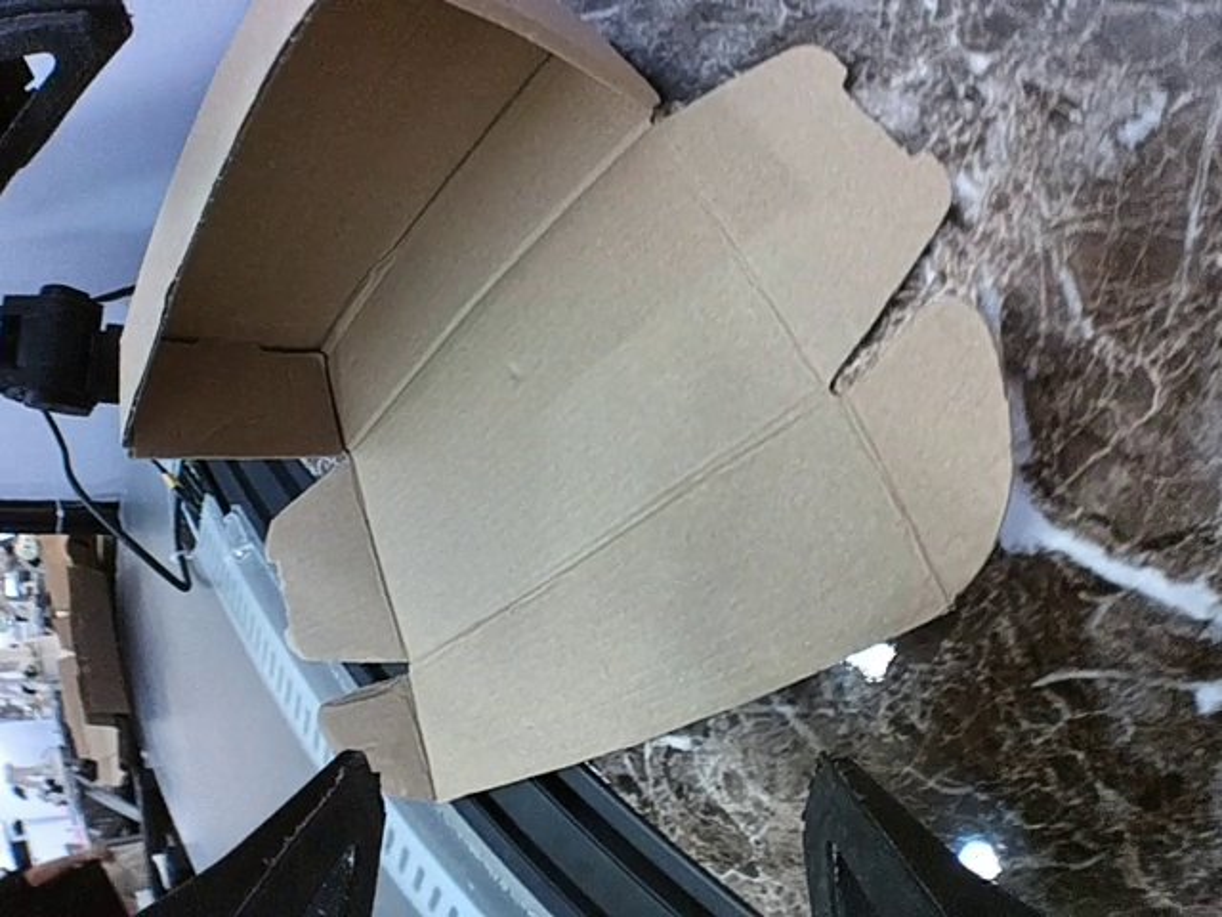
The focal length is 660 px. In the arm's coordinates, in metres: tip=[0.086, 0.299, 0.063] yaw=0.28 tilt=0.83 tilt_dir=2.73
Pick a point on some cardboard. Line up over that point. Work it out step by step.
Cardboard: at (569, 316)
Spot straight below the gripper: (756, 702)
Offset right in the image ≈ -0.057 m
Offset up in the image ≈ 0.096 m
Image right, in the arm's axes = (cos(yaw), sin(yaw)) = (cos(0.28), sin(0.28)) = (0.961, 0.276)
Image up, in the arm's axes = (-sin(yaw), cos(yaw)) = (-0.276, 0.961)
Move = offset right × image right + offset up × image up = -0.057 × (0.961, 0.276) + 0.096 × (-0.276, 0.961) = (-0.081, 0.077) m
Goal = tip + move = (0.086, 0.299) + (-0.081, 0.077) = (0.005, 0.376) m
Length of the move = √((-0.081)² + 0.077²) = 0.112 m
Already lined up (within 0.02 m)? 0.112 ≥ 0.02, so no
